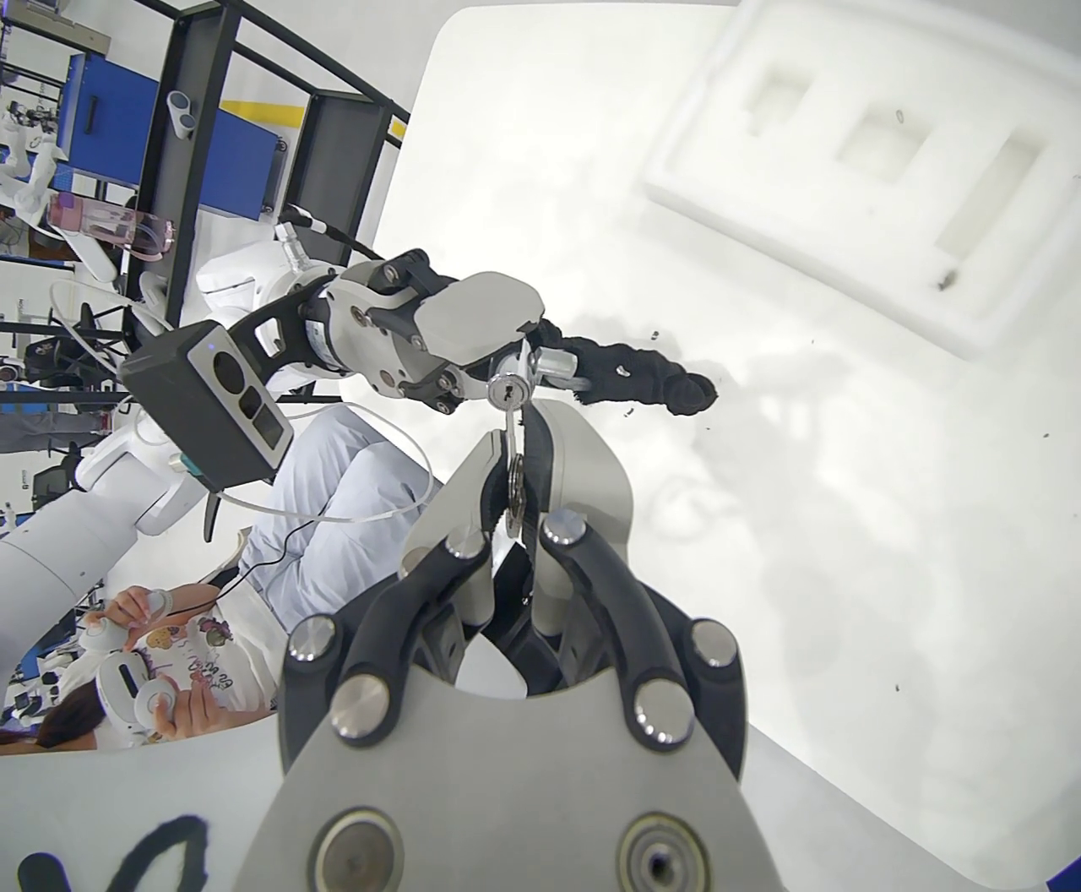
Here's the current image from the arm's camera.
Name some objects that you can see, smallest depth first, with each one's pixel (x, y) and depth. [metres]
1. white VR headset: [127, 695], 0.565 m
2. black metal frame: [203, 41], 0.679 m

